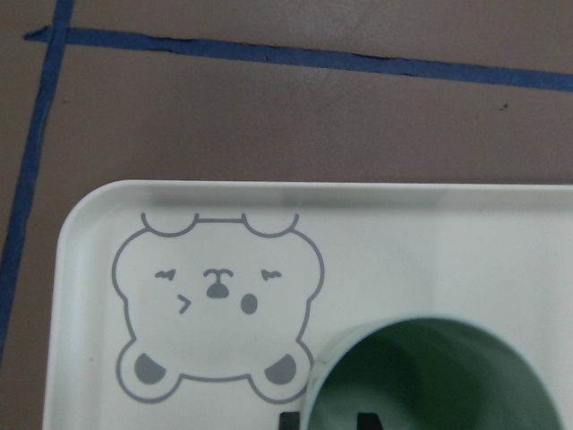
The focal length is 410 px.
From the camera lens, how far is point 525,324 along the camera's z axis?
20.2 cm

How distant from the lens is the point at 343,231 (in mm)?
207

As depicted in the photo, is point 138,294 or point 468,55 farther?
point 468,55

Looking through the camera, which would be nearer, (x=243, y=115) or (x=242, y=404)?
(x=242, y=404)

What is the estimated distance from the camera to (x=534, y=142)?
0.710 ft

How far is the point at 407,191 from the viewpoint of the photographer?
20.7cm

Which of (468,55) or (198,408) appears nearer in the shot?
(198,408)

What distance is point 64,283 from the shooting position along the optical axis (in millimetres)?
195

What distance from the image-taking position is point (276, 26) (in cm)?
22.5

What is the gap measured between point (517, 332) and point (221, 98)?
190 mm

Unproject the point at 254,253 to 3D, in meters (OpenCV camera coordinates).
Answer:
(-0.016, 0.019, 0.205)

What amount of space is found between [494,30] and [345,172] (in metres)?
0.116

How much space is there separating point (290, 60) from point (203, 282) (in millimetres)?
125

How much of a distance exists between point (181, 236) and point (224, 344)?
0.184 ft

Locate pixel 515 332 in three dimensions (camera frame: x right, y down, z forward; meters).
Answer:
(0.111, 0.058, 0.201)

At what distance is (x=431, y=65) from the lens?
22.1 cm

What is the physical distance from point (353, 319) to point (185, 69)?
15.6 centimetres

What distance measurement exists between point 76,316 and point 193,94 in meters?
0.125

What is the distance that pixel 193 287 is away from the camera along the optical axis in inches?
7.93

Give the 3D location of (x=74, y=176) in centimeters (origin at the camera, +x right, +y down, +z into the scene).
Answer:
(-10.9, -1.9, 21.2)

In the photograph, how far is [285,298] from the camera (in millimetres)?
202
